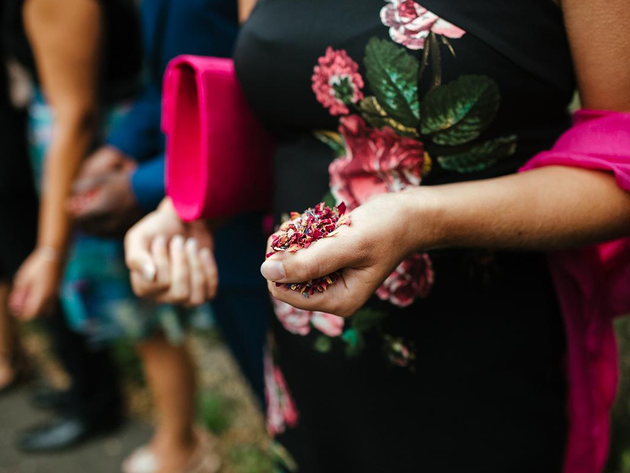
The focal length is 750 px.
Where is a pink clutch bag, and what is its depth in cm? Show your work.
Location: (212, 141)
Endpoints: (192, 56), (230, 215)
Size in pixels = sqrt((230 - 192)**2 + (215 - 56)**2) = 163 px
Real size ~ 14.0 cm
Depth = focal length * real size / size in pixels = 750 * 14.0 / 163 = 64.4 cm
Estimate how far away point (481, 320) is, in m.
0.57
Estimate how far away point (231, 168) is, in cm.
64.9
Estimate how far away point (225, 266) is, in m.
0.88
